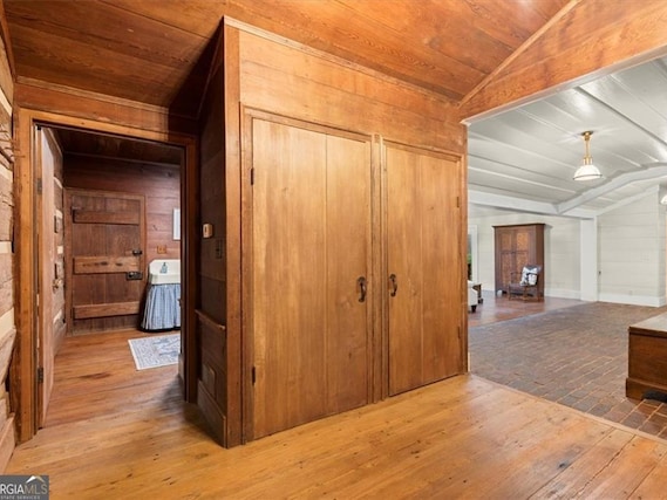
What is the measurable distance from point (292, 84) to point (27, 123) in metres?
1.64

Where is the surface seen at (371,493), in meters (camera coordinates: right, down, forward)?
(0.18, 1.13, 1.65)

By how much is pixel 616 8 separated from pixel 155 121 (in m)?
3.13

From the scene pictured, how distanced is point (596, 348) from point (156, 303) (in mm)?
5735

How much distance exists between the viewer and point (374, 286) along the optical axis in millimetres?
2604

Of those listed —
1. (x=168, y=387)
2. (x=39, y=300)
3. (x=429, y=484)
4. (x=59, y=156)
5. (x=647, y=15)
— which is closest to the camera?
(x=429, y=484)

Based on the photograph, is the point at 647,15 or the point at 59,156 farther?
the point at 59,156

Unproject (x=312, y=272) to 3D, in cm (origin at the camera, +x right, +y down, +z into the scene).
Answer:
(-13, 15, 235)

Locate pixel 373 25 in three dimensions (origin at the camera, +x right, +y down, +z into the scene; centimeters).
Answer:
(26, -144, 228)

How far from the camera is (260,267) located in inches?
85.7

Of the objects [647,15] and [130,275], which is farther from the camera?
[130,275]

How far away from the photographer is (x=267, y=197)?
2.20m

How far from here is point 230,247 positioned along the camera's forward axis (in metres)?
2.08

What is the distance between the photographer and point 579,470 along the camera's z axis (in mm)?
1762

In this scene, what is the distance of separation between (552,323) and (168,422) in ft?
18.8

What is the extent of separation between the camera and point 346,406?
248 centimetres

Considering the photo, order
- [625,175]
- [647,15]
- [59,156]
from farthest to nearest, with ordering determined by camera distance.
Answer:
[625,175], [59,156], [647,15]

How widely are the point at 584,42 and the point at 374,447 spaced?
287 cm

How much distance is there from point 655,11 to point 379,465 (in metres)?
2.97

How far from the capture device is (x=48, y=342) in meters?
2.75

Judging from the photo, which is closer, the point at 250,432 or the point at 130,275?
the point at 250,432

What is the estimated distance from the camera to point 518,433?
2.13 metres

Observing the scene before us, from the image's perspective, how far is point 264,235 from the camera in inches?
86.2
